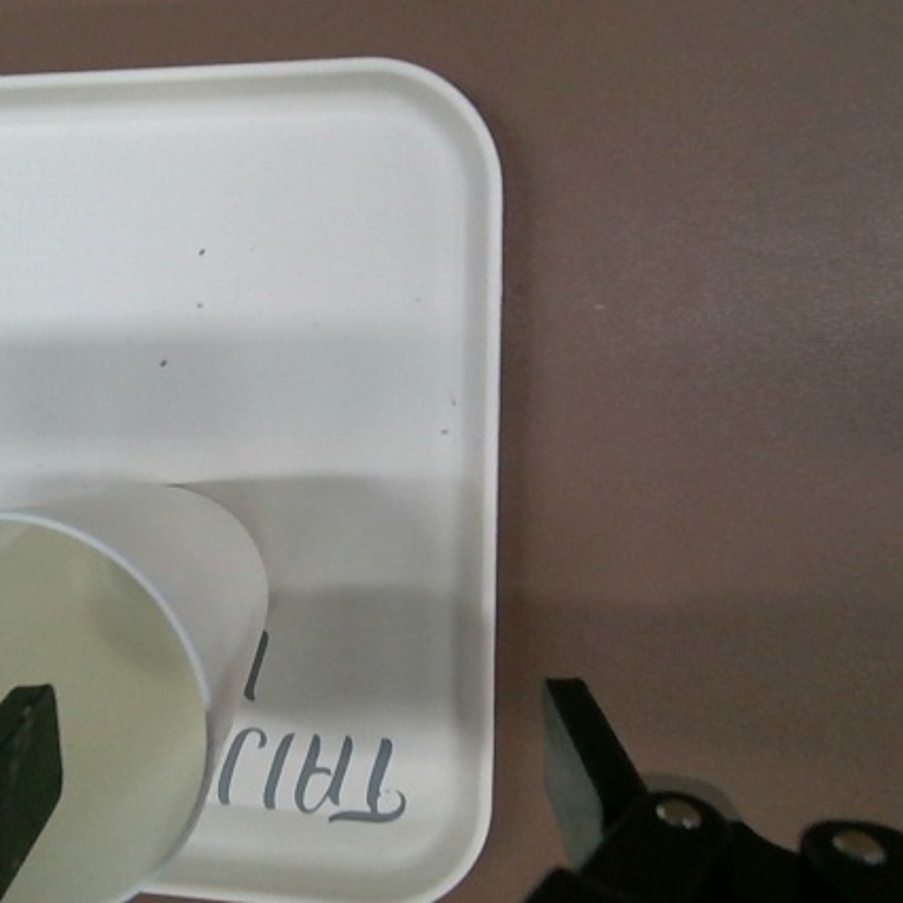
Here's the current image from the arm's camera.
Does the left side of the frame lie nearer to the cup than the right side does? yes
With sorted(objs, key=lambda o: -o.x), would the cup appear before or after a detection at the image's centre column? after
